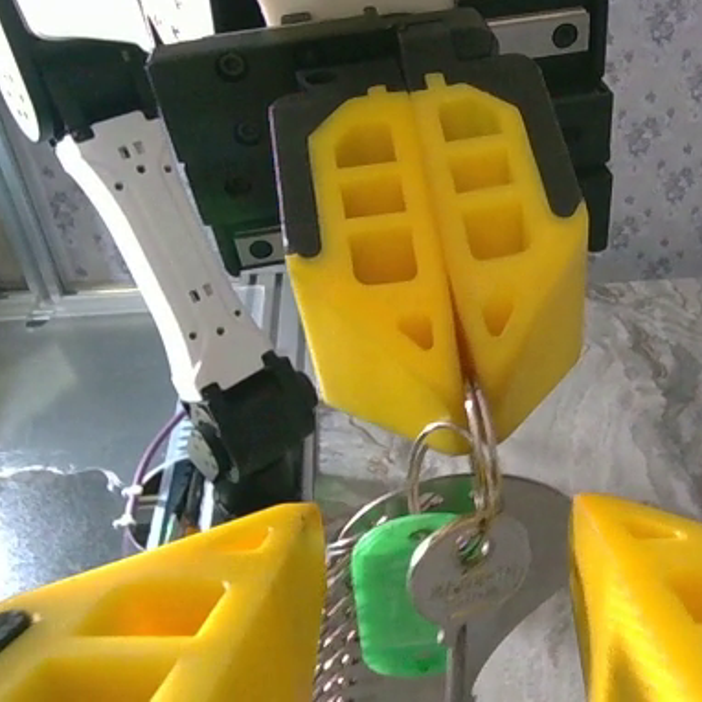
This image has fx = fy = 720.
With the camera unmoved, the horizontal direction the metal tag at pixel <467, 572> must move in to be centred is left.
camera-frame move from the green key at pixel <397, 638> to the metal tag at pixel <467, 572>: 11 millimetres right, 13 millimetres up and 6 millimetres back
